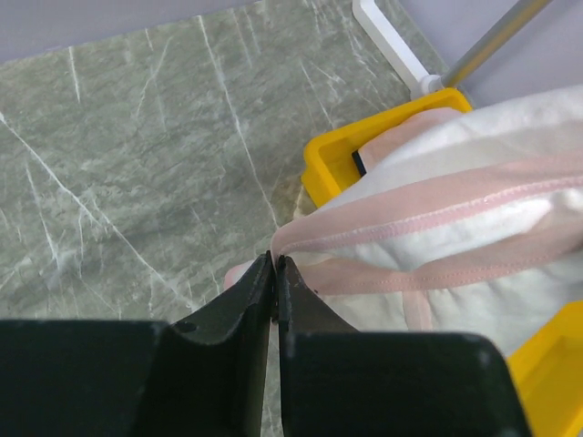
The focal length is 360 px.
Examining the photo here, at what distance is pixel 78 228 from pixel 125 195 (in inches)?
1.91

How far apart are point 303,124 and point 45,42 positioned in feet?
0.90

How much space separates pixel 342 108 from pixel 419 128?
0.10 m

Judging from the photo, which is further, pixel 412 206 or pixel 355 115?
pixel 355 115

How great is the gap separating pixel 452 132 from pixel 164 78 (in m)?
0.34

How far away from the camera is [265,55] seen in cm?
44.0

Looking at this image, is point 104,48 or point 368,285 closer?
point 368,285

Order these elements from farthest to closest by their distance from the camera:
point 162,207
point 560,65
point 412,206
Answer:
point 560,65
point 162,207
point 412,206

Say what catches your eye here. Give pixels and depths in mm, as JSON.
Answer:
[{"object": "white foot bar", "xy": [387, 36], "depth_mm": 501}, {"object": "fabric", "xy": [474, 208], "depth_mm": 112}]

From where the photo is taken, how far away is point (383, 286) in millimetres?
142

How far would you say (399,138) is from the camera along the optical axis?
1.323 ft

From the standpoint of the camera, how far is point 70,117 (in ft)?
1.10

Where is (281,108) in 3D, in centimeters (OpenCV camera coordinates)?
(-1.1, -13.3, 42.2)

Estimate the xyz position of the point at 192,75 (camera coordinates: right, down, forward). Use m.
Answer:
(-0.109, -0.163, 0.396)

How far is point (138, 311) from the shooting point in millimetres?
303

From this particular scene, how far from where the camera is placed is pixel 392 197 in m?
0.12

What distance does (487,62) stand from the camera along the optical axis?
0.56 meters

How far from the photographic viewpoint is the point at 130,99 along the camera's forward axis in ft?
1.19
